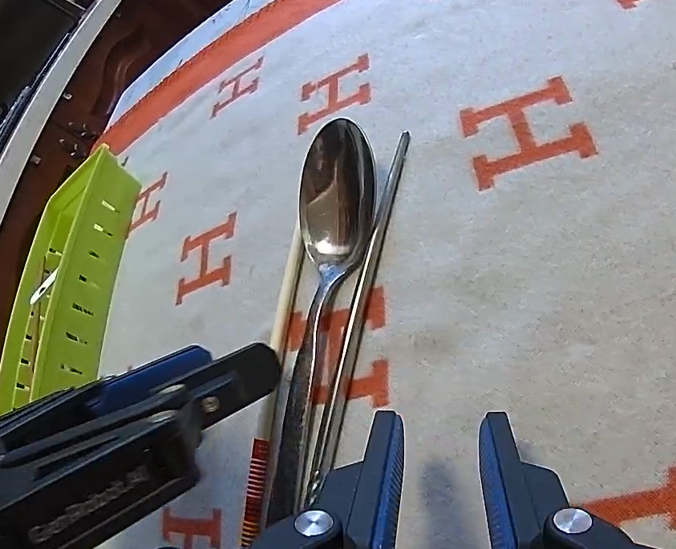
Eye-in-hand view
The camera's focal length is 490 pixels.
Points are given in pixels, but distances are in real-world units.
Going straight from pixel (673,345) to pixel (660,111) covers nine centimetres.
Pixel (56,74) lies at roughly sixty-four centimetres from the camera.
The camera depth at pixel (97,529) is nine centimetres.
Pixel (627,504) sits ten centimetres from the camera.
Of the pair pixel (660,111) and pixel (673,345), the one farther out is pixel (660,111).
The image puts pixel (489,442) at a depth of ten centimetres.
From the viewpoint of this photo, pixel (613,506) is ten centimetres away.
